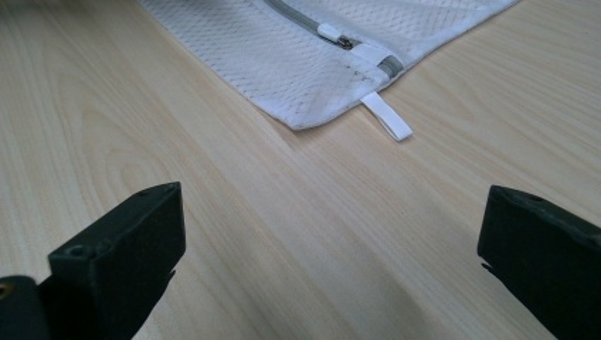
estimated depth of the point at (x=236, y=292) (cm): 12
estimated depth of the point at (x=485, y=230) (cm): 9
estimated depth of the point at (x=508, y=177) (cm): 15
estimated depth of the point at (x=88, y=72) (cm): 19
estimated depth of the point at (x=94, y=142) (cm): 16
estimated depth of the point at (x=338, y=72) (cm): 19
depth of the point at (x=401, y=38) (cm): 22
